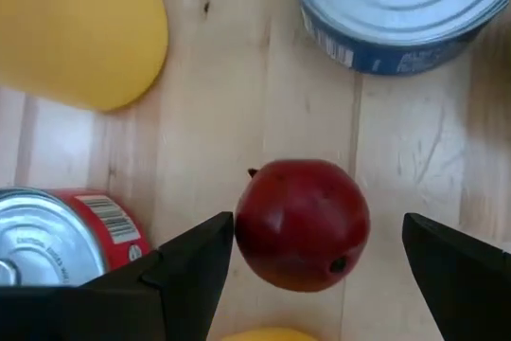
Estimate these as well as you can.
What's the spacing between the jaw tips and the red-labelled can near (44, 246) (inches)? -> 4.5 in
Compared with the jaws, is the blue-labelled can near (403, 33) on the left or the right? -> right
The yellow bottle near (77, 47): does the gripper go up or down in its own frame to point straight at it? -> up
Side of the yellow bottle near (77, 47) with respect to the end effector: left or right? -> left
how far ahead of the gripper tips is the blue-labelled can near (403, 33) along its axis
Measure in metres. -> 0.019 m
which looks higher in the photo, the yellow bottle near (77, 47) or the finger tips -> the yellow bottle near (77, 47)
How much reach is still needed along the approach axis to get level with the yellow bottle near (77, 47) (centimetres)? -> 2.2 cm
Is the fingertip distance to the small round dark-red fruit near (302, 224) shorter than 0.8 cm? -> no
